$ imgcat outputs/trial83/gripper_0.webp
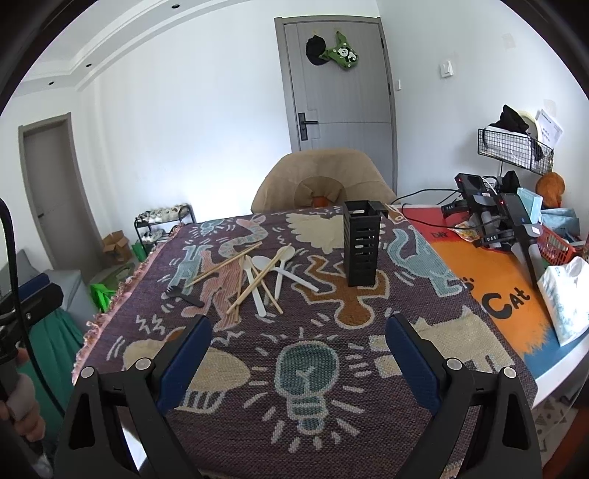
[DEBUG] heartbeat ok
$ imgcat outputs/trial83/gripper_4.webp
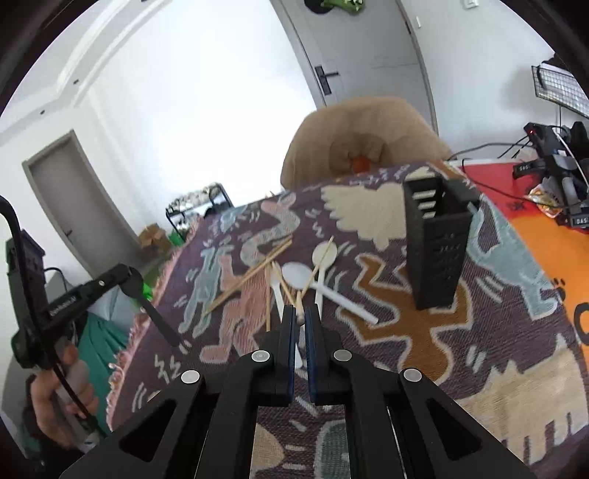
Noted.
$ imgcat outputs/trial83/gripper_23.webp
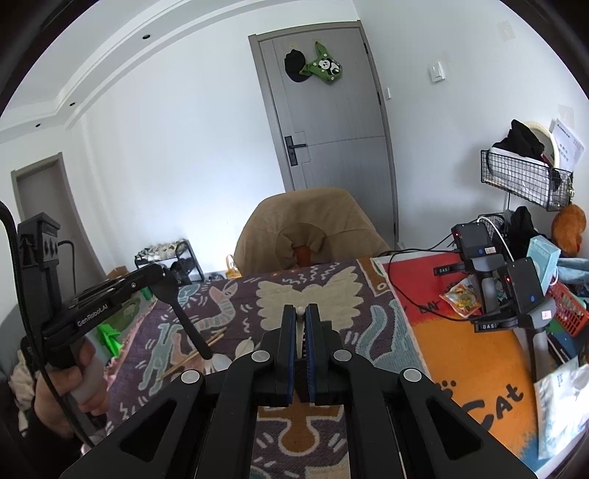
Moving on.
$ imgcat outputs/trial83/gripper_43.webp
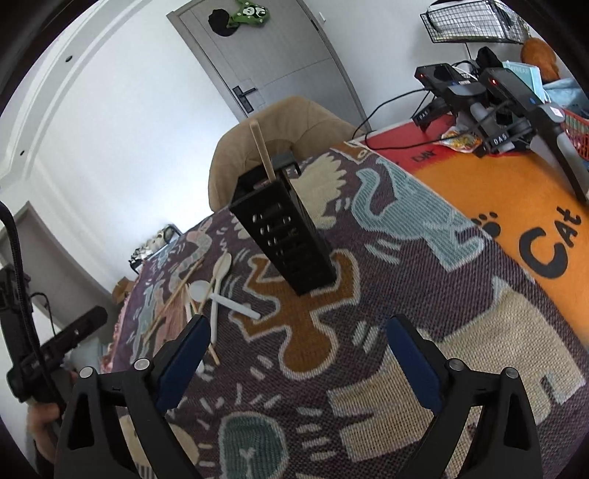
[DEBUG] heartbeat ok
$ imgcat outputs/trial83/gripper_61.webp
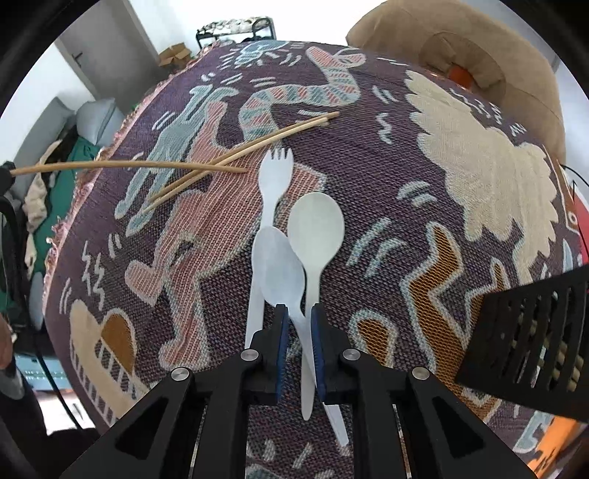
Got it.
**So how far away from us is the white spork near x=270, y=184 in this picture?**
17.0 cm

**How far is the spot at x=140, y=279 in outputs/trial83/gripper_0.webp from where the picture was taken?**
45.4 cm

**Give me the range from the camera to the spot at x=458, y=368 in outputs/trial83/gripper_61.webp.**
12.0 cm

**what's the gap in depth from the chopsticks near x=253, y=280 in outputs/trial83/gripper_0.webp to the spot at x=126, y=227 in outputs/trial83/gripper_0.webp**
172.1 cm

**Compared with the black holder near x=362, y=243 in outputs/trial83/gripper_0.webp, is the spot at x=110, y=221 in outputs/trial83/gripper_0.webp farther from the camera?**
yes

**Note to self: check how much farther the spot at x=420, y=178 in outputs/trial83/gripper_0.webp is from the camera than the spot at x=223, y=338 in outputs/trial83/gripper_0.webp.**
103.7 cm

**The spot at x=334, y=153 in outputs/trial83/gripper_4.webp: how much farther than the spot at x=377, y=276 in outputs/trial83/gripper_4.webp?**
39.8 cm

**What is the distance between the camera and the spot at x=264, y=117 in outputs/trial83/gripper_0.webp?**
157.0 cm

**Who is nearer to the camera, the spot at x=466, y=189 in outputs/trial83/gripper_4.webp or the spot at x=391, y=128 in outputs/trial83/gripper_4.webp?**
the spot at x=466, y=189 in outputs/trial83/gripper_4.webp

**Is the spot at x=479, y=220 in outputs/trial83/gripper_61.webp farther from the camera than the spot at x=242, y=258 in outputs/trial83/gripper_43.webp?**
no

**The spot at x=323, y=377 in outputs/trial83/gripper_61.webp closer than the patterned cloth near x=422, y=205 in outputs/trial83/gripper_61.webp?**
yes

